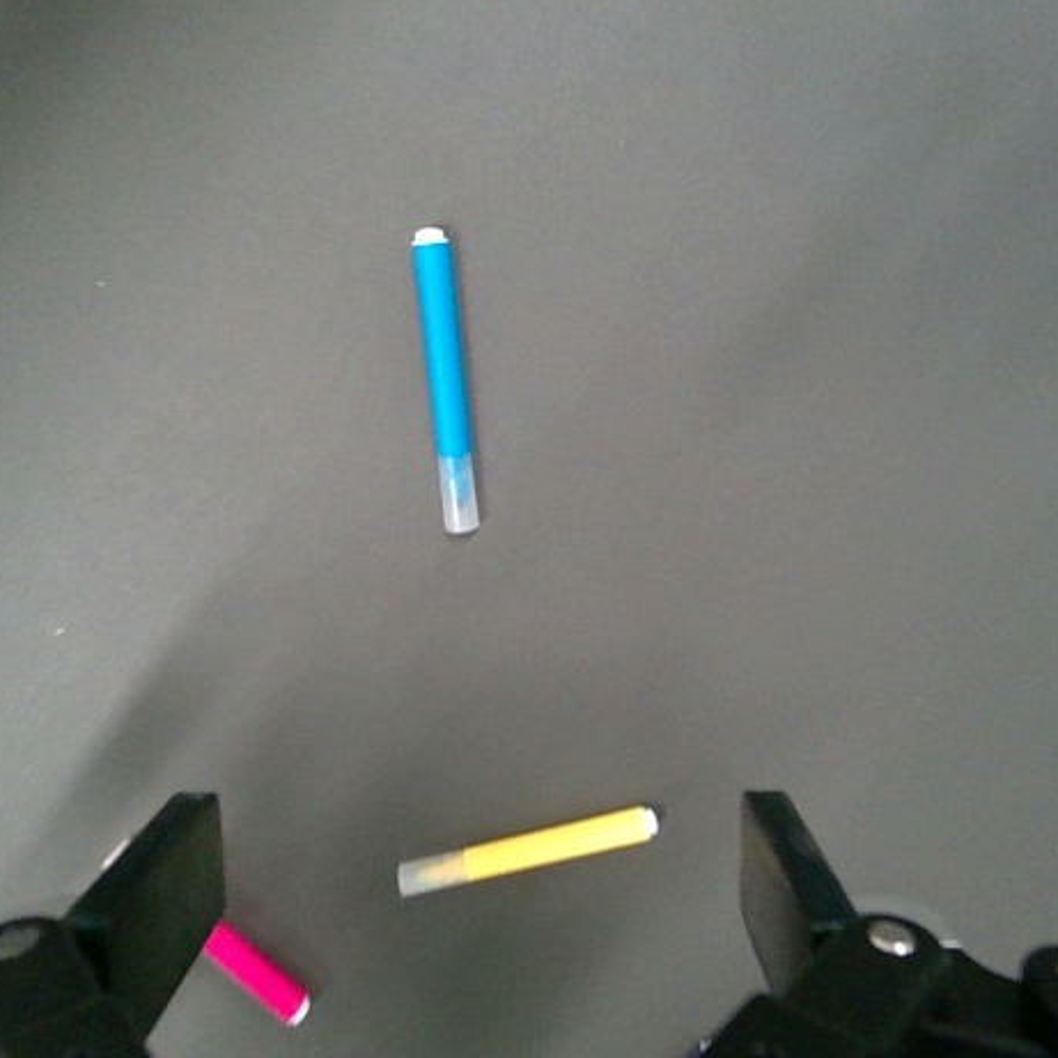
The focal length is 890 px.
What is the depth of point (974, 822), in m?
0.448
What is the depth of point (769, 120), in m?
0.374
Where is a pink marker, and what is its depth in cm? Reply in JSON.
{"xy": [265, 978], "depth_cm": 46.3}
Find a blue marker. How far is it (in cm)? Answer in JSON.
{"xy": [432, 249], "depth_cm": 37.5}
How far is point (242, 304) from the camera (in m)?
0.391
